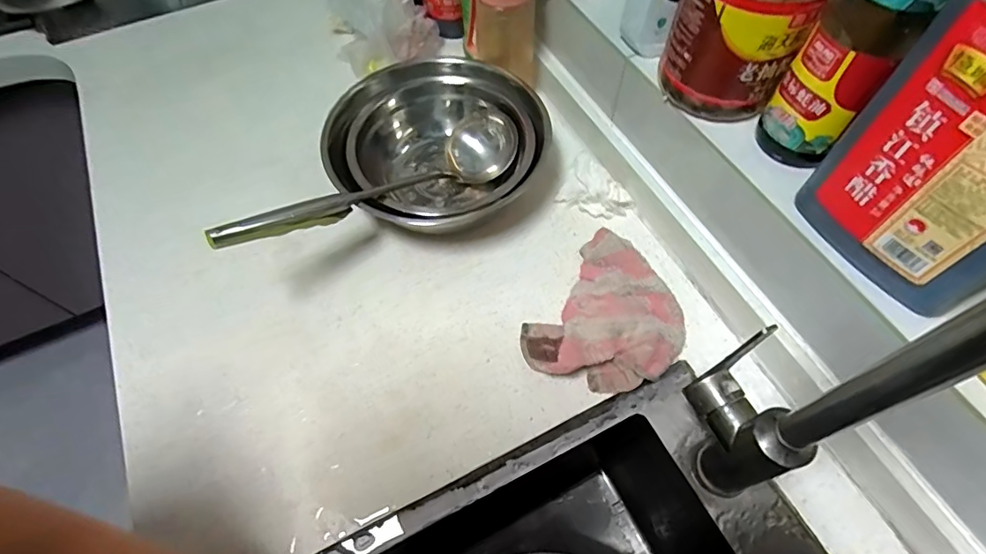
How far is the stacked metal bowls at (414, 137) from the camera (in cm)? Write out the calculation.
Edge pixels: (320, 137), (551, 137)
Real size ~ 27.0 cm
Size in the image = 551 - 320 = 231 px
Focal length ~ 500 px
Distance = focal length * real size / size in the image = 500 * 27.0 / 231 = 58.4 cm
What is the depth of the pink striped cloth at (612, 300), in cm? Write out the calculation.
Edge pixels: (629, 242), (532, 369)
Real size ~ 16.1 cm
Size in the image = sqrt((629 - 532)**2 + (369 - 242)**2) = 160 px
Distance = focal length * real size / size in the image = 500 * 16.1 / 160 = 50.3 cm
